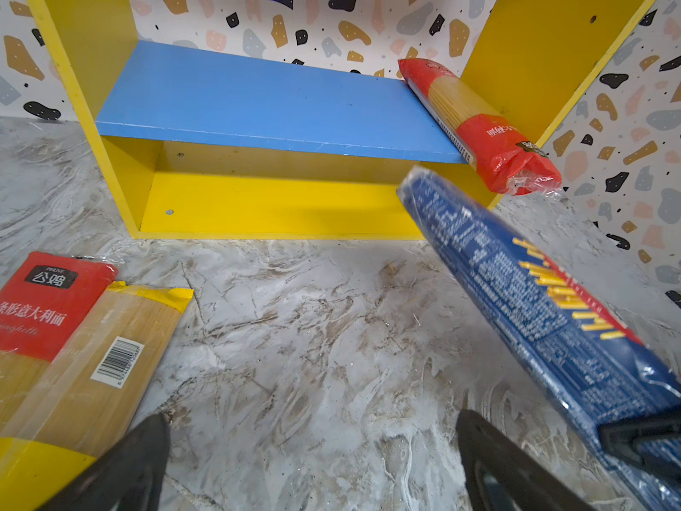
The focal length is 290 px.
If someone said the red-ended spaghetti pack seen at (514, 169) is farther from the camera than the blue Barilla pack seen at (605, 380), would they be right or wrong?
right
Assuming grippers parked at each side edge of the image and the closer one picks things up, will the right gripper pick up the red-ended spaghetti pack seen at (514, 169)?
yes
